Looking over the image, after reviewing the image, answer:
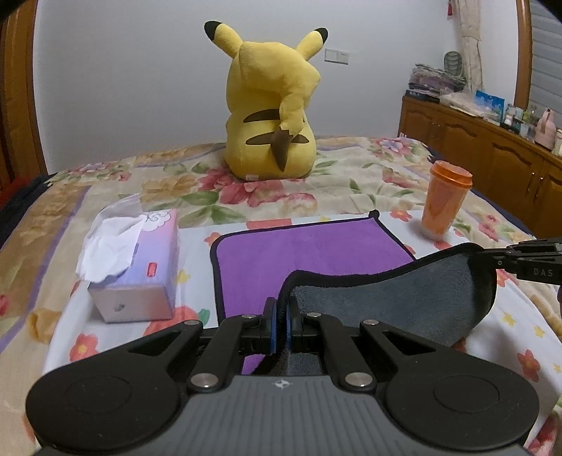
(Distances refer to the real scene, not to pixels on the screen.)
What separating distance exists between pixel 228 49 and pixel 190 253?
0.555 meters

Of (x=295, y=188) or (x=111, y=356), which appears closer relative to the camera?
(x=111, y=356)

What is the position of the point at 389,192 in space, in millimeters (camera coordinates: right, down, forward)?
(266, -126, 611)

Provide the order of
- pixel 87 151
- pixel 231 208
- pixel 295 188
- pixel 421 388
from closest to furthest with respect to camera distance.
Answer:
1. pixel 421 388
2. pixel 231 208
3. pixel 295 188
4. pixel 87 151

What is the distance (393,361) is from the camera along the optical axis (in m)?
0.065

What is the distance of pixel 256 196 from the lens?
545 millimetres

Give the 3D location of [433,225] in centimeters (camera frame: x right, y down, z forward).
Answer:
(26.6, -3.0, 40.8)

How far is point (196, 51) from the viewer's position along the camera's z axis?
1.104 m

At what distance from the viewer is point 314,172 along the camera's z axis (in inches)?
26.62

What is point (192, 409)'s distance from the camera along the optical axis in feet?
0.156

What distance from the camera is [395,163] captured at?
2.740 ft

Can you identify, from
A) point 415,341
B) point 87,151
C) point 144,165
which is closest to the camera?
point 415,341

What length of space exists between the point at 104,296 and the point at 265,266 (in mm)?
201

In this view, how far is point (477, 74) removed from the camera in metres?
1.106

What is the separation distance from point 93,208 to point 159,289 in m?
0.396

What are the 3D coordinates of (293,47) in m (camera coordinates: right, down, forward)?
(0.059, -1.170, 1.242)

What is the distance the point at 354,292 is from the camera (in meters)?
0.173

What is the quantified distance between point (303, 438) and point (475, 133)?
1640 mm

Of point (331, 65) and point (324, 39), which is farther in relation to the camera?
point (331, 65)

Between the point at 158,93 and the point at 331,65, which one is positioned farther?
the point at 331,65

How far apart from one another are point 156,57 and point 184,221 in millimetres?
1260

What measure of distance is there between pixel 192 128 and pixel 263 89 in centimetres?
104.4

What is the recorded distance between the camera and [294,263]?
34.4 centimetres
